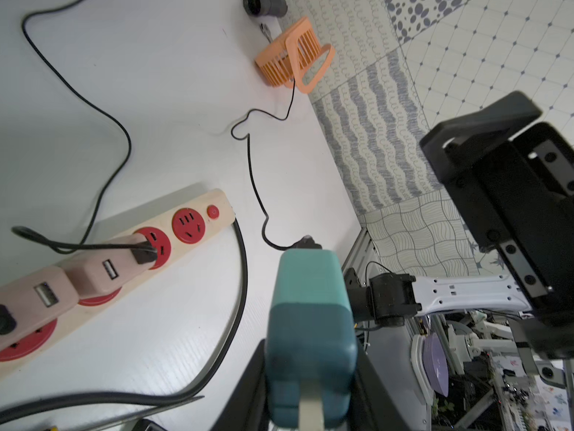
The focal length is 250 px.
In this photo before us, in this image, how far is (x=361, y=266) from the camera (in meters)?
0.623

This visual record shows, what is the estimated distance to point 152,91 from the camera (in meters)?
0.311

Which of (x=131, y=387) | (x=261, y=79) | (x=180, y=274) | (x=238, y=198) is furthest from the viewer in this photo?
(x=261, y=79)

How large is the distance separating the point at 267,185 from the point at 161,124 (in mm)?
175

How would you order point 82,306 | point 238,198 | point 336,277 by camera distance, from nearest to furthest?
point 336,277 < point 82,306 < point 238,198

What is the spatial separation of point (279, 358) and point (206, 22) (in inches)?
19.88

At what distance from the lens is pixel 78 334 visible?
207 mm

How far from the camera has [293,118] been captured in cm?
56.3

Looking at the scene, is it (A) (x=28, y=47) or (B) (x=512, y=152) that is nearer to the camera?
(B) (x=512, y=152)

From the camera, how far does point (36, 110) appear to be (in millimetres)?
224

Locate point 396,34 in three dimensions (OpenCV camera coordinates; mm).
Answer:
(250, -387, 535)

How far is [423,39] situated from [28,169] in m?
0.670

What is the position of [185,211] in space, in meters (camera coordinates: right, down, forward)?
(-0.104, -0.004, 0.267)

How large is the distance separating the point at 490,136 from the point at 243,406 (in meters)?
0.177

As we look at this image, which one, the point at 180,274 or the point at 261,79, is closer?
the point at 180,274

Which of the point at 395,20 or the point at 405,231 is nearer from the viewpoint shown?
the point at 395,20

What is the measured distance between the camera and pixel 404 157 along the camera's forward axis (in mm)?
608

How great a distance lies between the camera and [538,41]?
1.376 ft

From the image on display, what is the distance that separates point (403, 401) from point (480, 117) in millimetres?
670

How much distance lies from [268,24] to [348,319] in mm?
689

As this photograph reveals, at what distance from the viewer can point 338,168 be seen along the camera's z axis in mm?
713

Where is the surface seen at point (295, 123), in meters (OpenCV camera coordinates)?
(0.023, -0.198, 0.563)

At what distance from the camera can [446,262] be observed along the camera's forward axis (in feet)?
2.087
